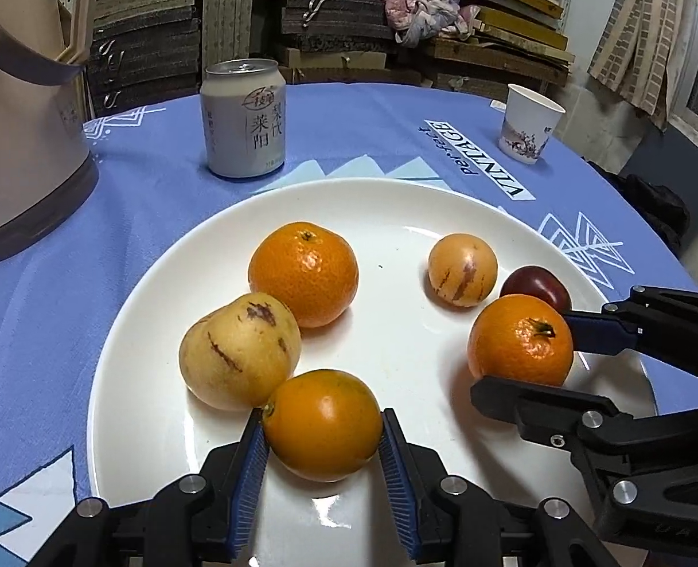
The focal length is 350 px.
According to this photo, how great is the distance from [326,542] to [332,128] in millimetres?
354

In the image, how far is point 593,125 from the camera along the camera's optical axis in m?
1.195

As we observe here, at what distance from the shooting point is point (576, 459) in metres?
0.083

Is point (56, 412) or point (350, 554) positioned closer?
point (350, 554)

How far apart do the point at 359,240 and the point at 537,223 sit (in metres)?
0.181

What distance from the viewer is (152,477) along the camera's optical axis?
0.309 ft

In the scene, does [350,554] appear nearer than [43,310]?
Yes

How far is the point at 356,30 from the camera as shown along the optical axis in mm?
1002

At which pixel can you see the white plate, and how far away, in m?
(139,340), 0.121 m

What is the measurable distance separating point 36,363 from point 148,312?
93 mm

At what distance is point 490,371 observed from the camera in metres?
0.129

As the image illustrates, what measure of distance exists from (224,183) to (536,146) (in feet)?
1.129

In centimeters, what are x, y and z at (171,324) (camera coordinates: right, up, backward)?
(-7.6, -1.6, -13.7)

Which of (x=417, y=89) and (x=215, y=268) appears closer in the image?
(x=215, y=268)

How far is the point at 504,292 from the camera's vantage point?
0.168 meters

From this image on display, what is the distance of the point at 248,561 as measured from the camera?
9.0 centimetres

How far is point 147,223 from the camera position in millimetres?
216

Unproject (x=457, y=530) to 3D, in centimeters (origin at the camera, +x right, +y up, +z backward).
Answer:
(2.4, -5.1, -5.9)
